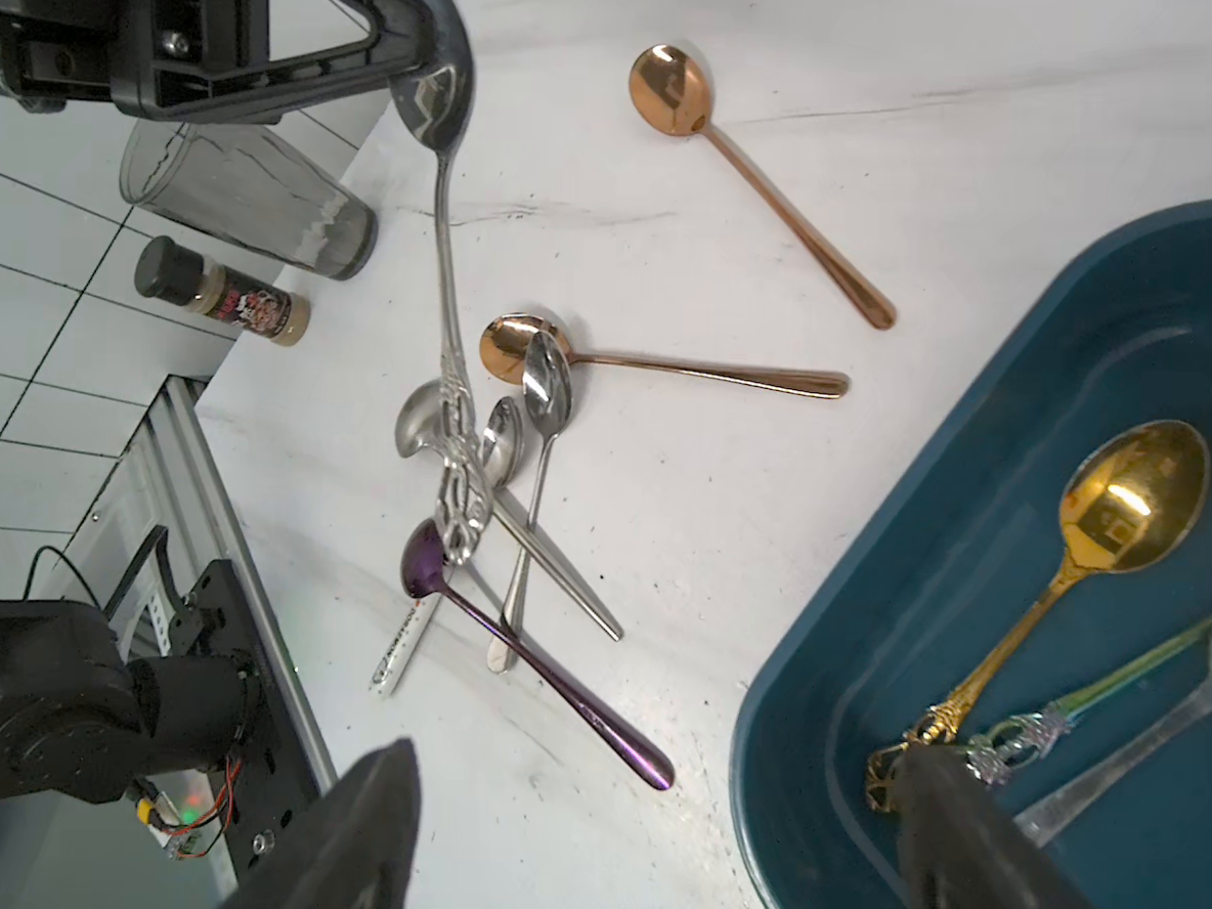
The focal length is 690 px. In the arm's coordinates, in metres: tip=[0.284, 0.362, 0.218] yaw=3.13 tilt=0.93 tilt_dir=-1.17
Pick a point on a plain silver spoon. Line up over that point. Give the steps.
Plain silver spoon: at (549, 371)
Spot straight below the gripper: (906, 717)
Gap right in the image: about -0.165 m
Gap up in the image: about 0.156 m
Image right, in the arm's axes = (cos(yaw), sin(yaw)) = (cos(3.13), sin(3.13)) = (-1.000, 0.012)
Image up, in the arm's axes = (-sin(yaw), cos(yaw)) = (-0.012, -1.000)
Move = gap right * image right + gap up * image up = -0.165 * (-1.000, 0.012) + 0.156 * (-0.012, -1.000) = (0.163, -0.158) m
New position = tip + move = (0.284, 0.362) + (0.163, -0.158) = (0.447, 0.204) m
Distance to move = sqrt(0.163^2 + (-0.158)^2) = 0.227 m
Lined up before moving (within 0.02 m)? 0.227 >= 0.02, so no
